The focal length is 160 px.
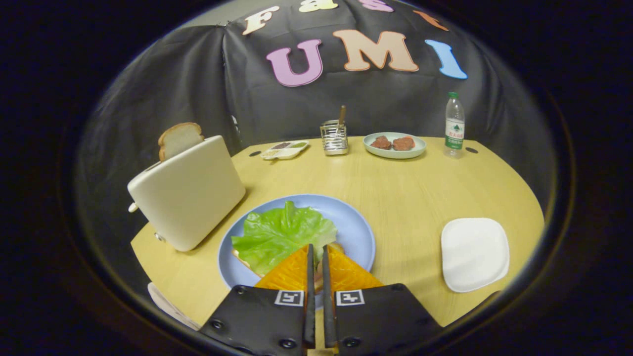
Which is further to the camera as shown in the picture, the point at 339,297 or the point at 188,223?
the point at 188,223

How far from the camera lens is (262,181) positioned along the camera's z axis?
430 mm

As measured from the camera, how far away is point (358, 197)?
0.310m

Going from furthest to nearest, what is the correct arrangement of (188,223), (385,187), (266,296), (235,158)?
(235,158), (385,187), (188,223), (266,296)

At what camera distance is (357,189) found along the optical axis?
33.2 centimetres

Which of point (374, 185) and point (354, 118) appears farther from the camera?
point (354, 118)

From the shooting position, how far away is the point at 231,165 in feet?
0.999

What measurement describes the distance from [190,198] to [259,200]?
166mm

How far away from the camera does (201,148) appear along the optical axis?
22.1 cm

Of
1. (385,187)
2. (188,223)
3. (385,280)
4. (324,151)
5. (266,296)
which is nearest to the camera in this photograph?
(266,296)

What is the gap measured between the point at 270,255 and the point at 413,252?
184 mm

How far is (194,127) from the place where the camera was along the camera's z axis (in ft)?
0.726

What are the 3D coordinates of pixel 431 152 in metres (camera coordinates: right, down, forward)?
(0.360, -0.120, 0.427)

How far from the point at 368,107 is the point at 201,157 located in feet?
2.409

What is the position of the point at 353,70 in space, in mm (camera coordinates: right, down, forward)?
(155, -621, 579)

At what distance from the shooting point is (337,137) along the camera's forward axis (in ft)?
1.607

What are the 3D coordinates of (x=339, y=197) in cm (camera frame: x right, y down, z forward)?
(3.8, 2.9, 31.9)

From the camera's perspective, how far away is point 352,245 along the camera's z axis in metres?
0.195

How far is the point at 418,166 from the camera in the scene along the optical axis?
1.208 ft

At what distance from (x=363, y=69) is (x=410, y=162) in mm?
581

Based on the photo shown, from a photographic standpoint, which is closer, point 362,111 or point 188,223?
point 188,223

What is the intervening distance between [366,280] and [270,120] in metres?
0.946

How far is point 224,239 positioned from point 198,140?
0.215 m
